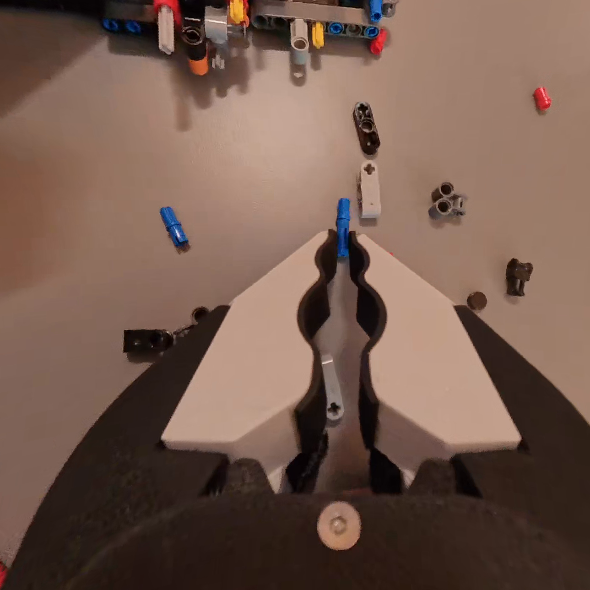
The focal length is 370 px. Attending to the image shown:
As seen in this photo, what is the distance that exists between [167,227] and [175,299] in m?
0.028

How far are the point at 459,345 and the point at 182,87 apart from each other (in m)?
0.149

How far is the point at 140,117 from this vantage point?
15.3 cm

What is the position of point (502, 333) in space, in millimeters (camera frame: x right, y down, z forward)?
(93, 17, 153)

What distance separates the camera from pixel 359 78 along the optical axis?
159 mm

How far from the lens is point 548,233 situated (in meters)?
0.158

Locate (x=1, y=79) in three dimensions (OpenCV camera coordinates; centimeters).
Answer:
(-10.9, -8.2, 15.1)

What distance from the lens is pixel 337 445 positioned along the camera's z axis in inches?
5.79

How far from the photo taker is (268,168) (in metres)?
0.154

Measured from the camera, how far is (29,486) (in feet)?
0.464

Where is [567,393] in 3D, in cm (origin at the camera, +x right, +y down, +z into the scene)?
(12.2, 4.4, 15.2)

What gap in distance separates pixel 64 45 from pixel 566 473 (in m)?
0.210

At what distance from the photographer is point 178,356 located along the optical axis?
0.085 metres

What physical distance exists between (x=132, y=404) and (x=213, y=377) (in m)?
0.015

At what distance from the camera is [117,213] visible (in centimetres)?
15.0

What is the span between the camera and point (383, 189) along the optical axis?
15.6 cm
